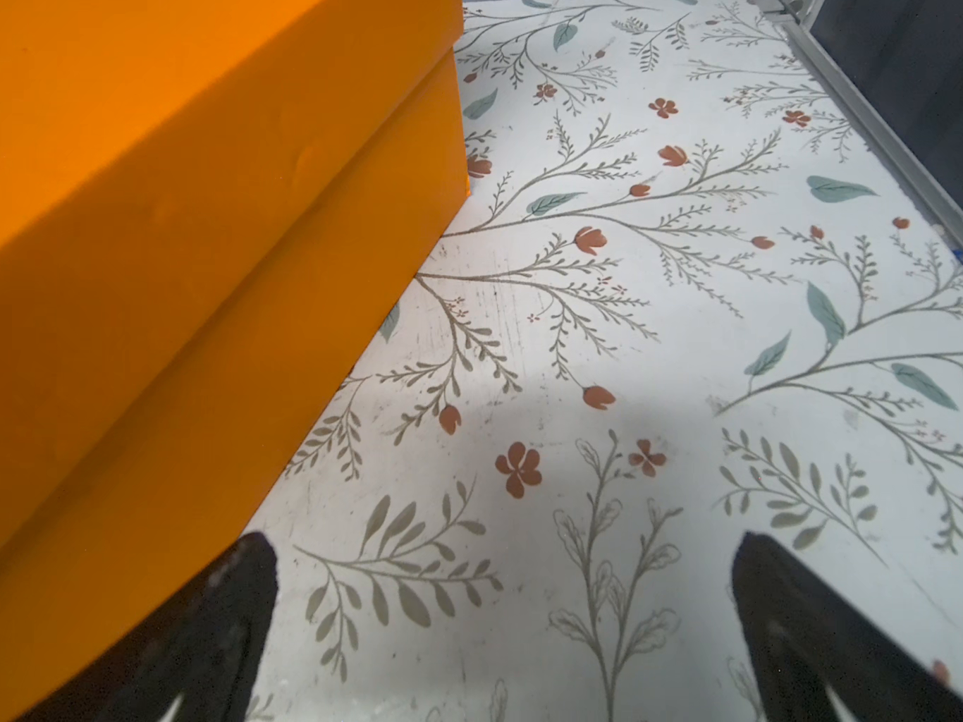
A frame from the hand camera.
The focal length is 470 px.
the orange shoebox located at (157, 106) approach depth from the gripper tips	37 millimeters
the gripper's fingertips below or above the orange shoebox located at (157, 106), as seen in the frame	below
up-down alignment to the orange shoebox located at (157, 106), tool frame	77 millimeters up
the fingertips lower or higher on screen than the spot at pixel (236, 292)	lower
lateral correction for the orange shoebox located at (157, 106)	left
